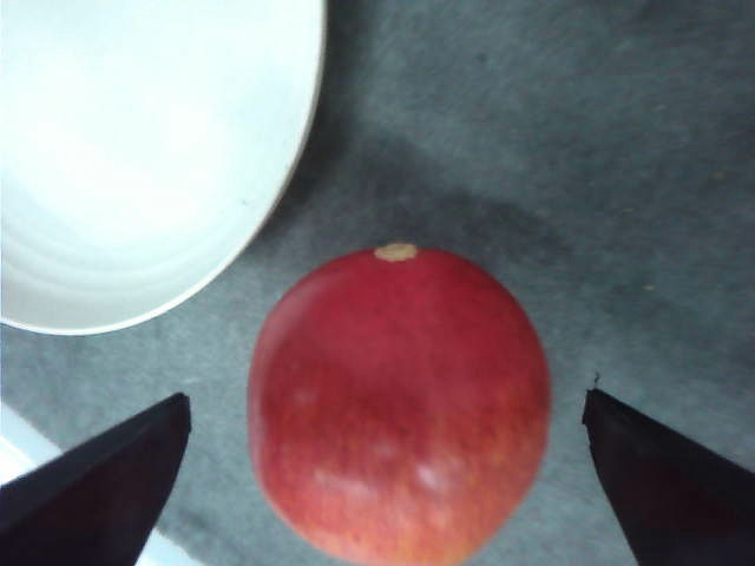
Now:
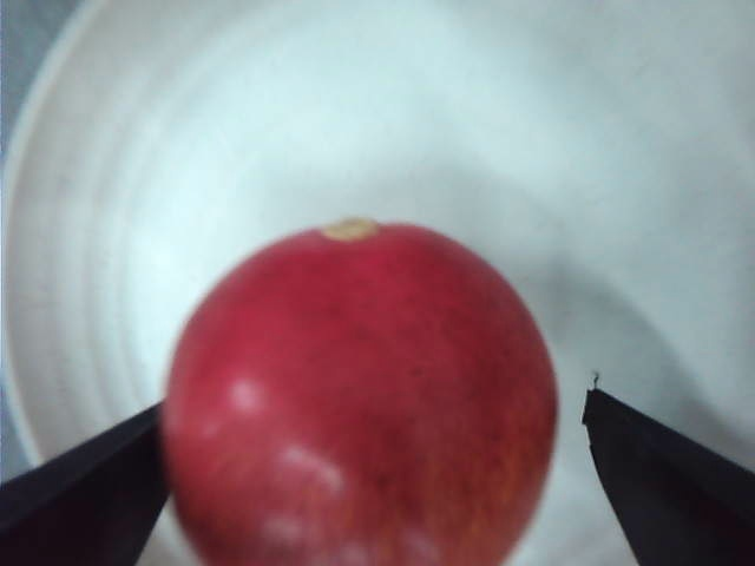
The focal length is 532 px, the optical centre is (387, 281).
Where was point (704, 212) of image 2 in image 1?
out of view
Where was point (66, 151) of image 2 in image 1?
out of view
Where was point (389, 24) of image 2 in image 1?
out of view
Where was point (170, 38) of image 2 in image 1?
out of view
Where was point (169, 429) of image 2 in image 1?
on the gripper
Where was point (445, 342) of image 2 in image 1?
moved
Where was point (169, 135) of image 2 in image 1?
out of view
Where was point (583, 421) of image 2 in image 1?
on the gripper
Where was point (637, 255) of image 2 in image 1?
out of view
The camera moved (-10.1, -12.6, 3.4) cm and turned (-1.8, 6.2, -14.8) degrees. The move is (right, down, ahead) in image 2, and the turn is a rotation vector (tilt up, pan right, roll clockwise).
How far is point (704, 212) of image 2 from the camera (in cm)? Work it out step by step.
In image 1: out of view, so can't triangulate
Depth by eye ≈ 12.9 cm
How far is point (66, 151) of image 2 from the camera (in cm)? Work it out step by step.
In image 1: out of view, so can't triangulate
Depth by eye ≈ 13.7 cm
